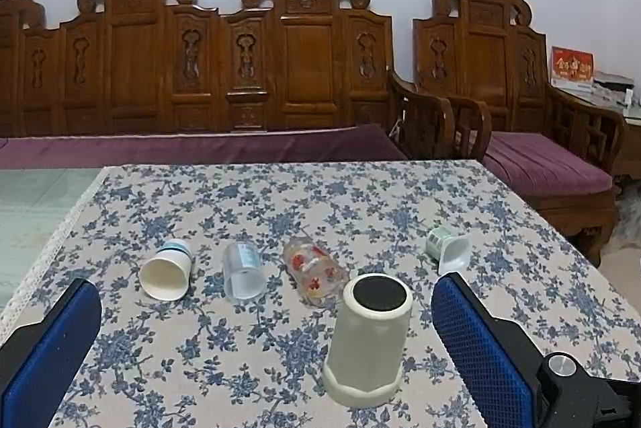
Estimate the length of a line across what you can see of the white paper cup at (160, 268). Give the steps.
True size ≈ 7.0 cm
Edges: (142, 264), (191, 276)
Size in pixels = √((191 − 142)² + (276 − 264)²) = 50 px
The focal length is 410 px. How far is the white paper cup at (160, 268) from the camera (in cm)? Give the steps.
Distance from the camera = focal length × true size ÷ size in pixels = 410 × 7.0 ÷ 50 = 57.4 cm
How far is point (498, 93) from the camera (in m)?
1.626
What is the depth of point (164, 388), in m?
0.408
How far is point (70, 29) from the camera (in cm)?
158.2
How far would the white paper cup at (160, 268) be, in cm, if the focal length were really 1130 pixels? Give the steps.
Distance from the camera = focal length × true size ÷ size in pixels = 1130 × 7.0 ÷ 50 = 158.2 cm
